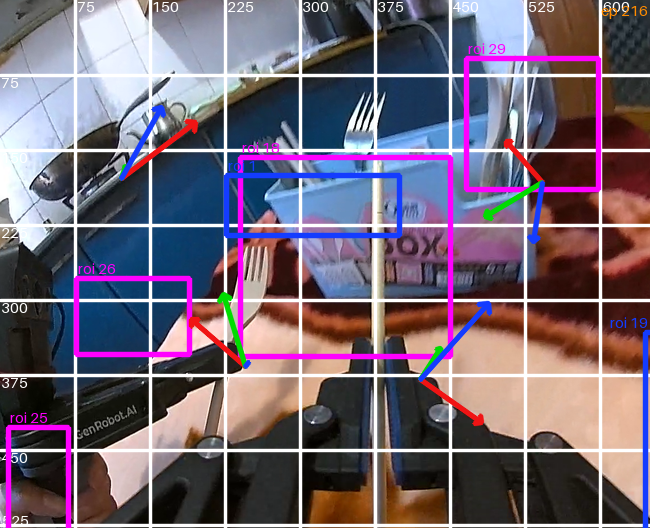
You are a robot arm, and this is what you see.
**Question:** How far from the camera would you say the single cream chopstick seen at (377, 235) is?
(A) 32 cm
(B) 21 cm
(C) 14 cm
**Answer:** C

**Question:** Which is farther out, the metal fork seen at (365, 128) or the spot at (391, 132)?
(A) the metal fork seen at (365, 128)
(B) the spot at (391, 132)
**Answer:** B

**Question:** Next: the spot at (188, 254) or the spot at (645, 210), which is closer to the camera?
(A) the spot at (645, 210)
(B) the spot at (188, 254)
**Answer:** A

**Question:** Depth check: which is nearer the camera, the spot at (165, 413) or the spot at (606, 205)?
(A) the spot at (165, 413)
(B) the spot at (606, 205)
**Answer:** A

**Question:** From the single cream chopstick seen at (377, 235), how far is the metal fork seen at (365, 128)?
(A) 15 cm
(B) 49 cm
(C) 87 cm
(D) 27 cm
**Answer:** A

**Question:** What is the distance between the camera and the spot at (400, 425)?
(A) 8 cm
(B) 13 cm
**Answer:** A

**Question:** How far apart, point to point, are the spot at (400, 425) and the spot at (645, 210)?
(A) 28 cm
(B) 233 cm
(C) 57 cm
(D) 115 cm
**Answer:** A

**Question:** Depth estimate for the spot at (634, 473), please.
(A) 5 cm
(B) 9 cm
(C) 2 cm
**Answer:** B

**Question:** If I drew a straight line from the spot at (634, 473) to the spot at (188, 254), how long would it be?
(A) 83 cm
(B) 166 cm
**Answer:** A

